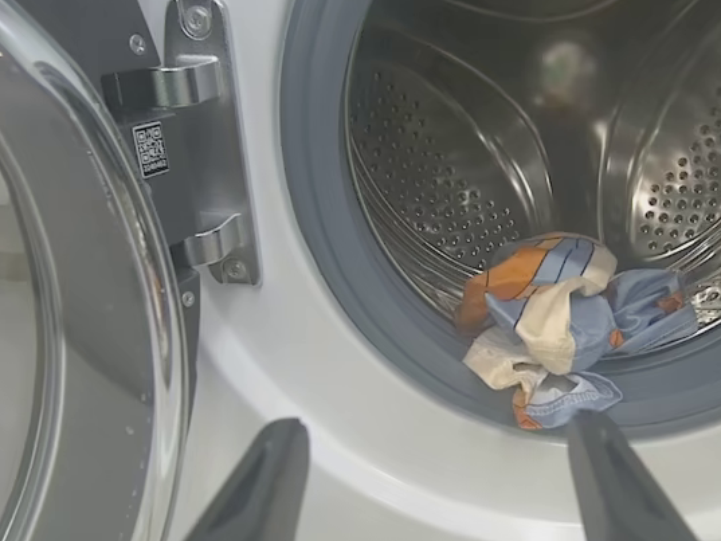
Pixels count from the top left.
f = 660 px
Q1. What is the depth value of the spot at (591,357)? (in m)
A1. 0.385

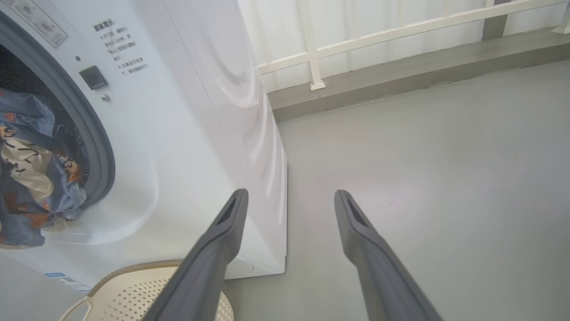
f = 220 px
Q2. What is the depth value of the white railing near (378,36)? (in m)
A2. 1.001

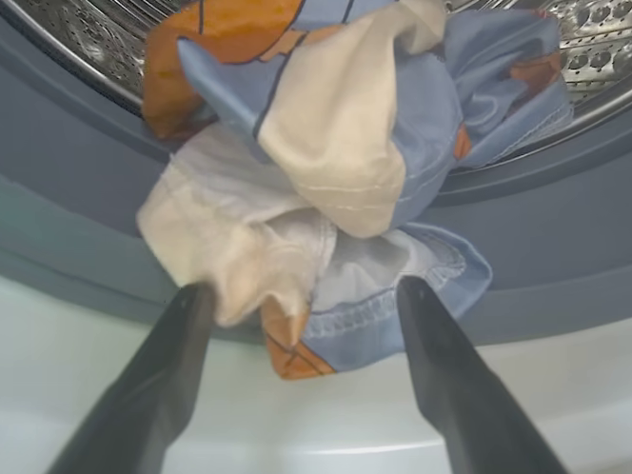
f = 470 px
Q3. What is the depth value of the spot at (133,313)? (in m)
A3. 0.134

